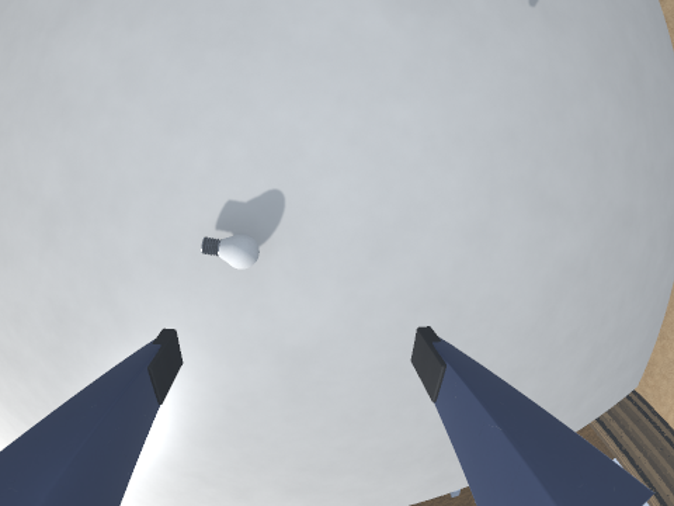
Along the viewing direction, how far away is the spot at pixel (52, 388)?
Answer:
26.8 centimetres
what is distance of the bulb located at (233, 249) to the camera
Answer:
21.6 centimetres
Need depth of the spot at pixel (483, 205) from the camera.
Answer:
25.8 centimetres
